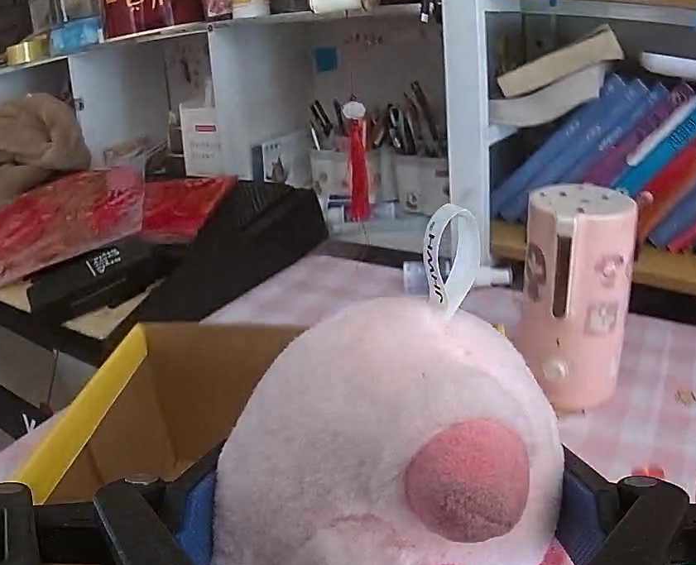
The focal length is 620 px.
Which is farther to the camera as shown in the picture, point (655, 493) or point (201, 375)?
point (201, 375)

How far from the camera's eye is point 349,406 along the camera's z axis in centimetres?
9.5

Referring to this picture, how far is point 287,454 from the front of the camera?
0.318ft

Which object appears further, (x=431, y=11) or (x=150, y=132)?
(x=150, y=132)

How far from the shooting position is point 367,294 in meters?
0.675

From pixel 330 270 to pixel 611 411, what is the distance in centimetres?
38.3

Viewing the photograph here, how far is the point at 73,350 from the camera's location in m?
0.645

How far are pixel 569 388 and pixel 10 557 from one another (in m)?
0.437

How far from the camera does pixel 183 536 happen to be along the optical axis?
0.300 feet

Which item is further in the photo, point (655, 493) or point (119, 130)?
point (119, 130)

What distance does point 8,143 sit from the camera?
1.023m

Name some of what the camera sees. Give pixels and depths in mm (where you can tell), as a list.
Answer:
- white loop tag (453, 260)
- pink plush toy (386, 458): 90 mm
- pink cylindrical container (577, 301): 414 mm

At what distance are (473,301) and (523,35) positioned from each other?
1.313ft

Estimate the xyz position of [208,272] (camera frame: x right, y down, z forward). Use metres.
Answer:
(-0.156, -0.012, 0.678)

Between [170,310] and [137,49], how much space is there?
75.1 cm

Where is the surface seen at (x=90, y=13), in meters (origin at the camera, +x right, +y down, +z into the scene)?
(-0.515, -0.532, 1.068)

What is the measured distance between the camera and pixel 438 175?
83.3 cm

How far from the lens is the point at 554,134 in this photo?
65.2 cm
